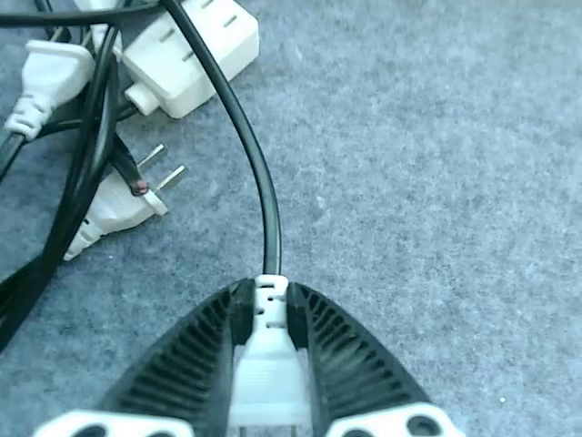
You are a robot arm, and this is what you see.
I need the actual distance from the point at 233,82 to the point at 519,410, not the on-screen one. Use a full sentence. The real-world distance between the point at 233,82 and the point at 519,410 is approximately 17.7 cm.
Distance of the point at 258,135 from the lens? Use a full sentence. In camera coordinates, the point at 258,135 has a depth of 17.3 cm.
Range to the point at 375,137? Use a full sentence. Measured from the camera, the point at 375,137 is 18.2 cm away.
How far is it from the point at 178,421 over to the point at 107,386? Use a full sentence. The segment joining the point at 178,421 and the point at 107,386 has a length of 8.1 cm.
